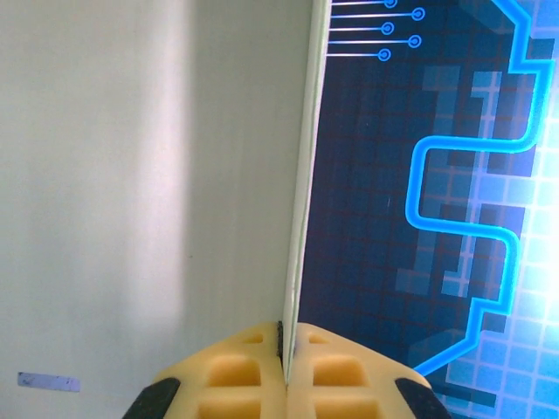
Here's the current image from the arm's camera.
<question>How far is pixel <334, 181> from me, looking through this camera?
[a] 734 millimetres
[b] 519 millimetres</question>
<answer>[b]</answer>
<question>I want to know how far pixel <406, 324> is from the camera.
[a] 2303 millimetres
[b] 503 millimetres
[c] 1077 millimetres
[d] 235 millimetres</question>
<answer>[b]</answer>
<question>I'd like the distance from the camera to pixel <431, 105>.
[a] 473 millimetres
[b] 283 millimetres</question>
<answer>[a]</answer>
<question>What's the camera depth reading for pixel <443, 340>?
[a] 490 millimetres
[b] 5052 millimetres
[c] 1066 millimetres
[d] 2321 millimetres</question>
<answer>[a]</answer>
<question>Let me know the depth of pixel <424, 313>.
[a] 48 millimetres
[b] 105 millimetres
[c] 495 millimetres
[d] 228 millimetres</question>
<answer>[c]</answer>
